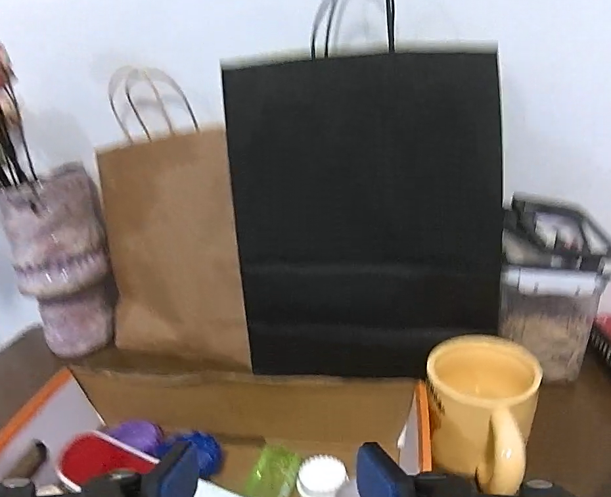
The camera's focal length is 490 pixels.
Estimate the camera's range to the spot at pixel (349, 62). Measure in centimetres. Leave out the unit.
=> 40.9
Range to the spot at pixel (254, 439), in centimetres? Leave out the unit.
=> 41.0
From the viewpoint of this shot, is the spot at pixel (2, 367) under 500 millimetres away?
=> no
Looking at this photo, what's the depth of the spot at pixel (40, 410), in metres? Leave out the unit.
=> 0.372
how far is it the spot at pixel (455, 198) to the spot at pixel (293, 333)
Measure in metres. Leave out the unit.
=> 0.213
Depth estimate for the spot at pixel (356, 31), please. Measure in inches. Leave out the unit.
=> 19.5
